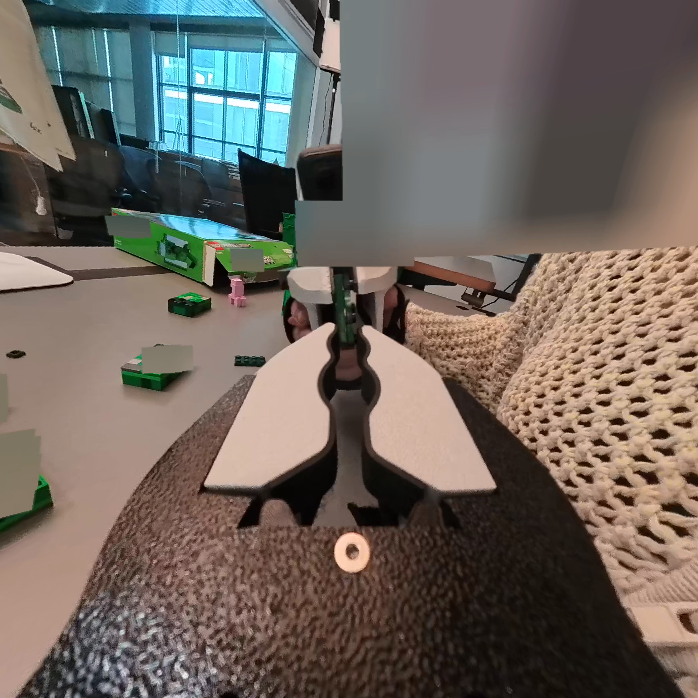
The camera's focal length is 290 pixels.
Q: Calculate the distance from the point at (495, 323) to the small dark plate @ (249, 360).
Options: 0.401 m | 0.263 m
A: 0.263 m
Q: Can you tell me which is farther away, the green lego box @ (196, 245) or the small dark plate @ (249, 360)?
Options: the green lego box | the small dark plate
A: the green lego box
Q: how much behind the grey table @ (94, 434) is the dark green block @ (189, 304)
Options: 0.042 m | 0.069 m | 0.189 m | 0.115 m
A: 0.189 m
Q: Which is the far one, the knitted sleeve @ (585, 377) or the point at (66, 426)?
Options: the point at (66, 426) | the knitted sleeve @ (585, 377)
A: the point at (66, 426)
Q: Which has the larger distance to the camera, the point at (145, 175) or the point at (495, 323)?
Options: the point at (495, 323) | the point at (145, 175)
A: the point at (145, 175)
